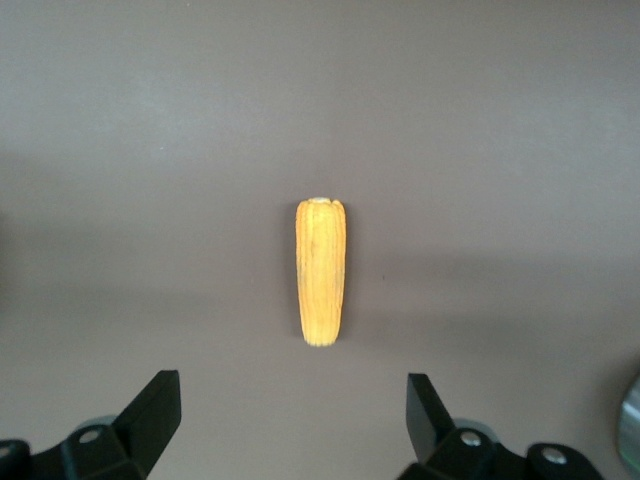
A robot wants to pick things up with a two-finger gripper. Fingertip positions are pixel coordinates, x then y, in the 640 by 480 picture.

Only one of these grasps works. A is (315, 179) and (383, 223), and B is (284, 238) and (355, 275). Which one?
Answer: B

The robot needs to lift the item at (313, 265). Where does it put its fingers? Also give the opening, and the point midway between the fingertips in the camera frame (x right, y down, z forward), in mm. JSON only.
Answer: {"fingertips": [[288, 271], [354, 271]], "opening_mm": 70, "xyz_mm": [-1, 32, 416]}

